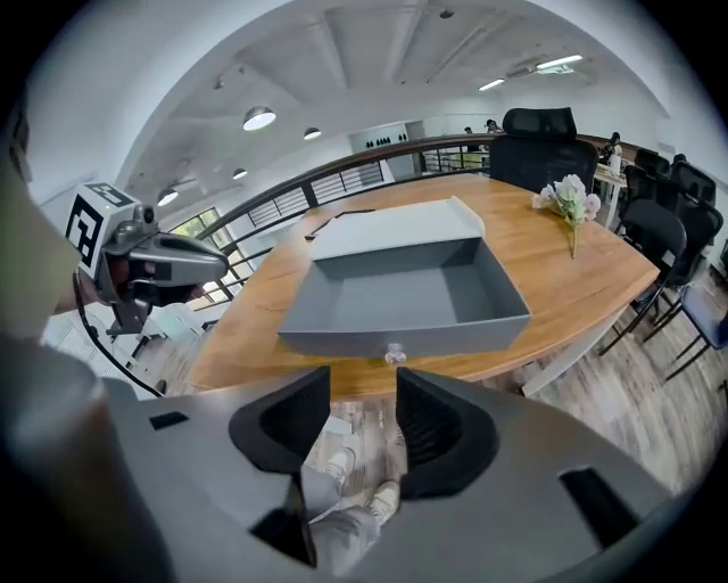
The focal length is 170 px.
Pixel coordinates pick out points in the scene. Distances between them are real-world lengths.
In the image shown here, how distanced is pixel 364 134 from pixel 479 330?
23.700 feet

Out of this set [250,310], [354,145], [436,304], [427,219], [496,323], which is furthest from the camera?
[354,145]

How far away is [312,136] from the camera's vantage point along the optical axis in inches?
153.67

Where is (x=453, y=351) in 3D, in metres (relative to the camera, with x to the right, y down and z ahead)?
(0.086, 0.062, 0.147)

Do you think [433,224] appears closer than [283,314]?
Yes

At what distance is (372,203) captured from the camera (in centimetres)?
68.3

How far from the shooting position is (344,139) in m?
4.750

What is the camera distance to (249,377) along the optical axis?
19.2 centimetres

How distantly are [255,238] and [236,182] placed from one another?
2213mm

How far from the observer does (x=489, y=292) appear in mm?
176

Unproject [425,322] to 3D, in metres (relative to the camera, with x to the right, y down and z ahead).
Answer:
(0.070, 0.041, 0.185)

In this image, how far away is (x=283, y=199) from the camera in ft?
19.064

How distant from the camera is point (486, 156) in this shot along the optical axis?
8.083ft

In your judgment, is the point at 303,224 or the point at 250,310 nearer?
the point at 250,310

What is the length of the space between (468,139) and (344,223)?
1.110 m

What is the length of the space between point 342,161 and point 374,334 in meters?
1.105

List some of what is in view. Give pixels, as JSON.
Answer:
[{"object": "small clear knob", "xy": [395, 356]}]

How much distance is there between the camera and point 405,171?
18.375 ft
